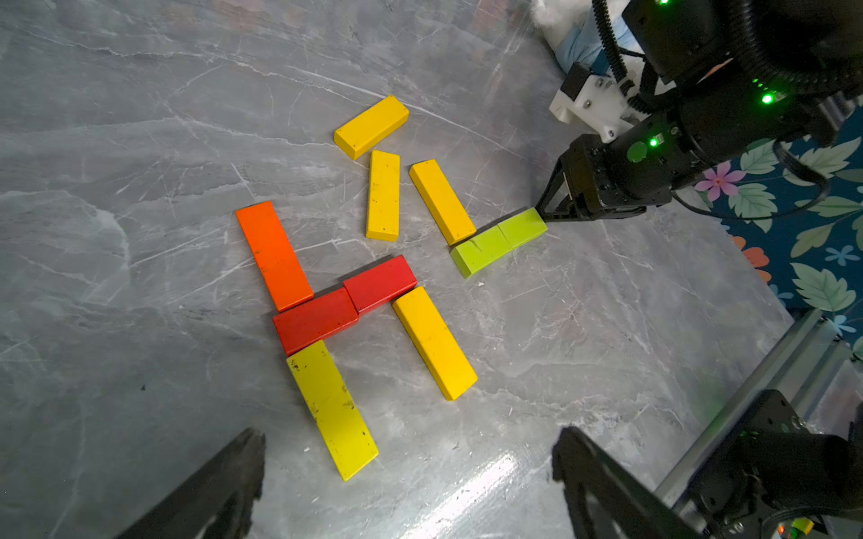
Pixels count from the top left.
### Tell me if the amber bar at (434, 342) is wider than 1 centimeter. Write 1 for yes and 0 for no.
1

